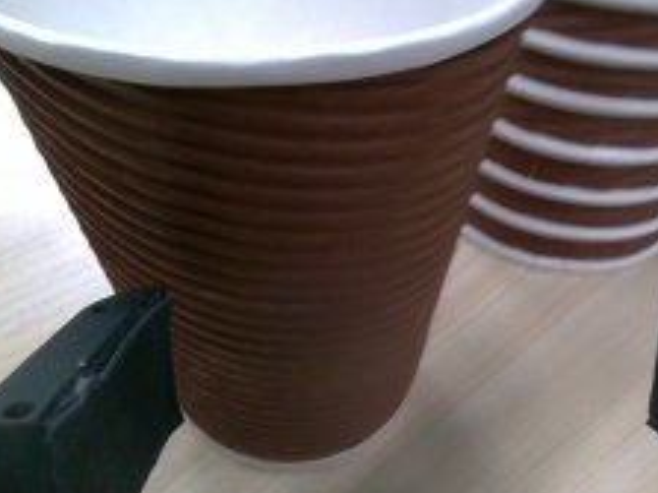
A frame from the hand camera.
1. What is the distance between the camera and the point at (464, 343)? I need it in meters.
Approx. 0.18 m.
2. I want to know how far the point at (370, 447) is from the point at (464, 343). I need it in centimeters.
Approx. 4 cm.
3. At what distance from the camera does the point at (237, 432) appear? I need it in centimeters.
Approx. 14 cm.
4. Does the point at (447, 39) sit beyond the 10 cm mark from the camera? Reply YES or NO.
NO.
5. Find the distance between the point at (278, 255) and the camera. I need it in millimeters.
Approx. 97 mm.
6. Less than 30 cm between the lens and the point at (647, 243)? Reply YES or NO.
YES.
